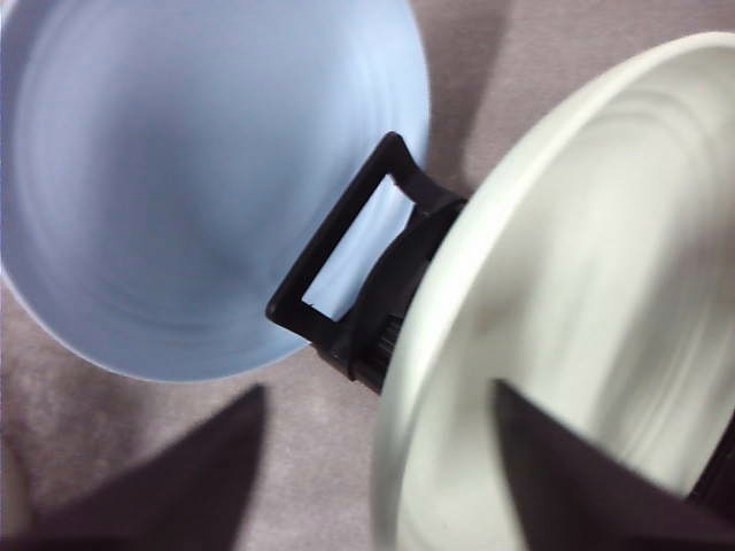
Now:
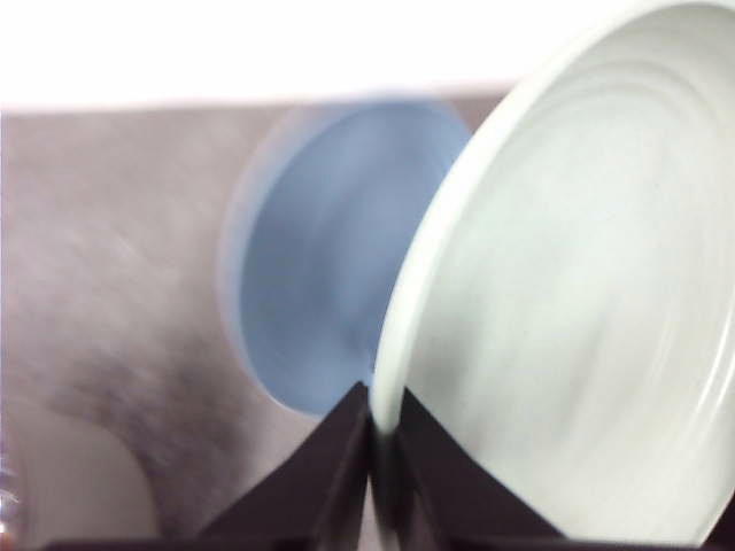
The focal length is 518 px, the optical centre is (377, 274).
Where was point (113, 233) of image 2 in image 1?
out of view
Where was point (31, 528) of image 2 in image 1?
out of view
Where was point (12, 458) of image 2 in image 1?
out of view
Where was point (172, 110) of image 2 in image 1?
out of view
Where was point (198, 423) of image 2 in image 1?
[80, 382]
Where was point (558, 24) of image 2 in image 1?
out of view
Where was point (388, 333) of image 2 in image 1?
moved
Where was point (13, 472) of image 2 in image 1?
out of view
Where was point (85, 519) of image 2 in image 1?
out of view
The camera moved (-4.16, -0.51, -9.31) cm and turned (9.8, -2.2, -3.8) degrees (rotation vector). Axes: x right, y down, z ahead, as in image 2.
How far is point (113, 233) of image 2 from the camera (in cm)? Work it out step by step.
In image 1: out of view, so can't triangulate
Estimated depth ≈ 57.7 cm
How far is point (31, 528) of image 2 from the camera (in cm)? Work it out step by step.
In image 1: out of view, so can't triangulate
Estimated depth ≈ 27.8 cm
